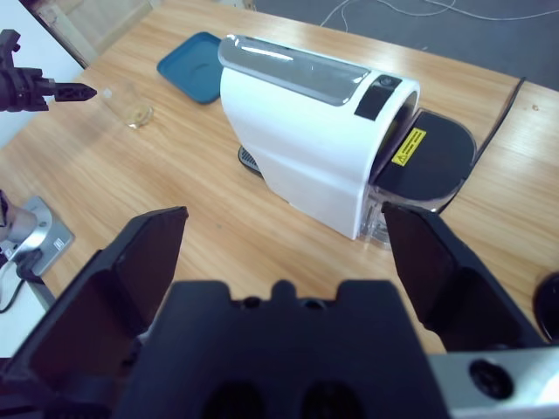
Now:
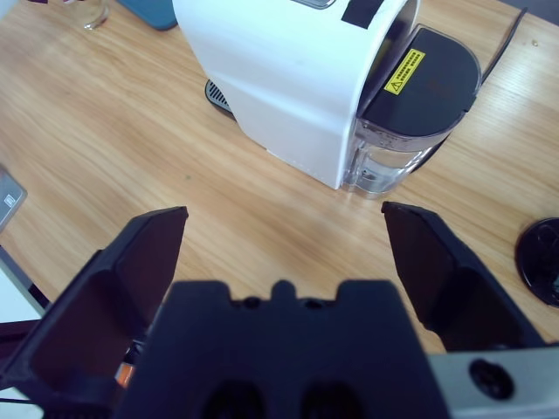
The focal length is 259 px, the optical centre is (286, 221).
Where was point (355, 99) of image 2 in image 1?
[366, 170]
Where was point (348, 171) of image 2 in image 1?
[363, 224]
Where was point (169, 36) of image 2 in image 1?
[210, 109]
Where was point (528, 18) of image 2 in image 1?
[528, 86]
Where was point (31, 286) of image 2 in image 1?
hidden
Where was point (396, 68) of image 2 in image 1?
[401, 144]
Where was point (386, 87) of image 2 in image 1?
[393, 160]
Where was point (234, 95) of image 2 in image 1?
[263, 160]
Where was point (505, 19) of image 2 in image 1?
[505, 88]
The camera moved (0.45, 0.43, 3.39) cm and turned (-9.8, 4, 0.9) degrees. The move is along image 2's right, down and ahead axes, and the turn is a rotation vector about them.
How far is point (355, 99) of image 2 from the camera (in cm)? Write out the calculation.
In image 1: (366, 170)
Lens distortion: small
With the camera's turn undone = (366, 170) rotated by (9.8, -4, -0.9) degrees = (349, 122)
Shift in y = 122 - 99 = 23 px
Pixels from centre = 122 - 221 = -99 px
Depth = (focal length * move down - pixels from centre * move ahead) / shift = (259 * 0.43 - (-99) * 3.39) / 23 = (111.37 - (-335.61)) / 23 = 446.98 / 23 = 19.4 cm
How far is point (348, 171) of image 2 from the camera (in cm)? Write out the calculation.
In image 1: (363, 224)
Lens distortion: small
With the camera's turn undone = (363, 224) rotated by (9.8, -4, -0.9) degrees = (344, 179)
Shift in y = 179 - 171 = 8 px, too small to triangulate
Depth by eye: about 31.2 cm
